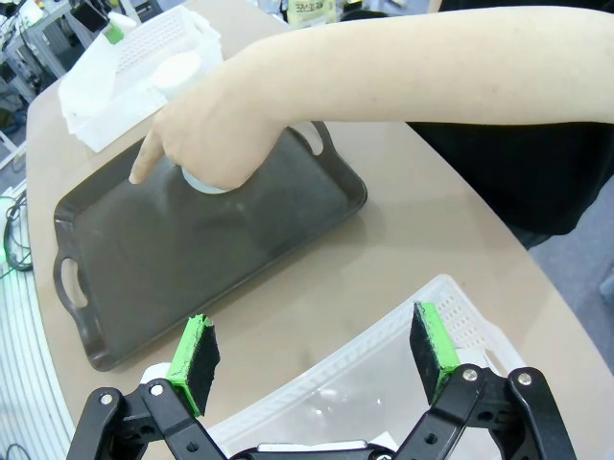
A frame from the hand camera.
(1) So is the spot at pixel 129,258 further from the camera than 41 in, would you say? Return a boolean.
Solution: false
(2) Tell me the distance between the spot at pixel 368,221 and the spot at pixel 129,258. Measure in inches. Reply in plain English.
Solution: Around 12.1 in, point to point.
(3) Compute the depth of the spot at pixel 536,107 in camera coordinates. Measure in inches. Reply in plain English.
Solution: 7.1 in.
(4) What distance is the spot at pixel 299,199 from the camera at, in inches? Reply in plain English.
Solution: It's 16.5 in away.
(5) please estimate depth for the spot at pixel 251,211
Measure in inches. Reply in plain English.
Solution: The depth is 16.5 in.
(6) Can you measure the spot at pixel 350,333 to the spot at pixel 251,211, in inches? Reply in plain English.
Solution: About 7.3 in, straight-line.
(7) Looking at this photo, what's the depth of the spot at pixel 104,344, in inches? Reply in plain English.
Solution: About 14.5 in.
